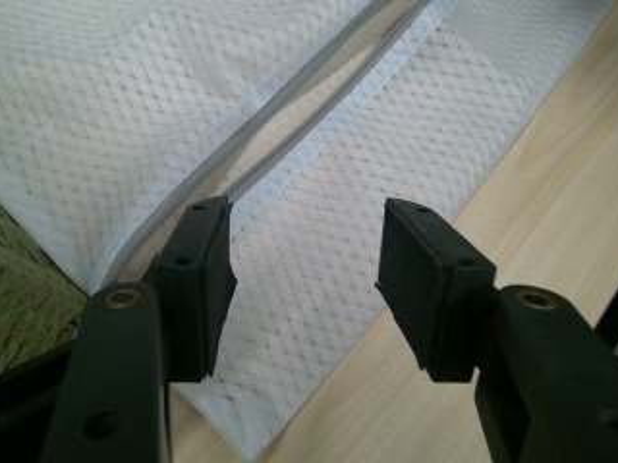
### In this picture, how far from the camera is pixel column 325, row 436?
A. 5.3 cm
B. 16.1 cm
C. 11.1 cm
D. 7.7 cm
B

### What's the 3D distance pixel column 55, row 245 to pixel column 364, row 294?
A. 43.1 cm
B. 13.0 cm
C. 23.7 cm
B

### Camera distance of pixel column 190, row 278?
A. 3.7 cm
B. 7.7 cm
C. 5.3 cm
B

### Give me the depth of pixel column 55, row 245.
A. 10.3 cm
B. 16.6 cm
B

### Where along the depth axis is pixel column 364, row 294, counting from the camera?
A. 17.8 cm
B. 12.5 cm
A

